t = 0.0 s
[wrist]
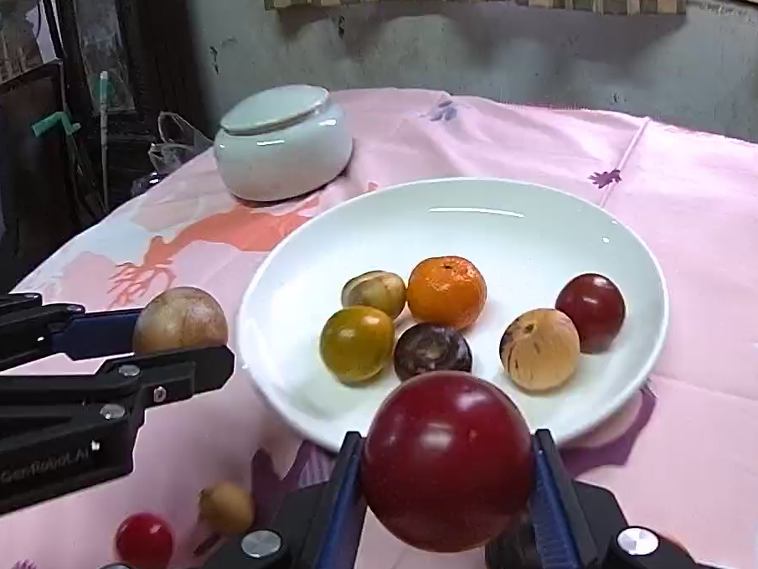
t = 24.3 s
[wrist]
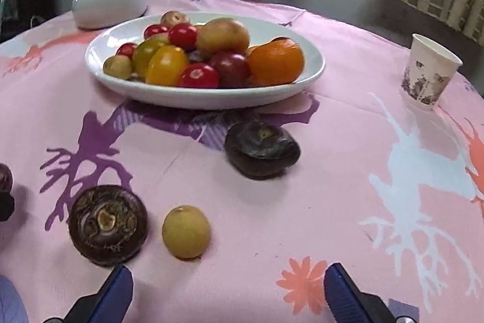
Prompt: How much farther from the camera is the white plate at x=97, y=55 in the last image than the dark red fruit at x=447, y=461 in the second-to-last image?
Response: 15 cm

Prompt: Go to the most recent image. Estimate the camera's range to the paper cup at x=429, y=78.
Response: 25 cm

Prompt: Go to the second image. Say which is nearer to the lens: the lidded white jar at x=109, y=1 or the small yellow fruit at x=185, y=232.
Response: the small yellow fruit

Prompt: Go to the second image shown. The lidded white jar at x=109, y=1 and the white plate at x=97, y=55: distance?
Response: 19 cm

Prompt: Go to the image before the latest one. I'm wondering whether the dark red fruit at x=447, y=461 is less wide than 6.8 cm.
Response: yes

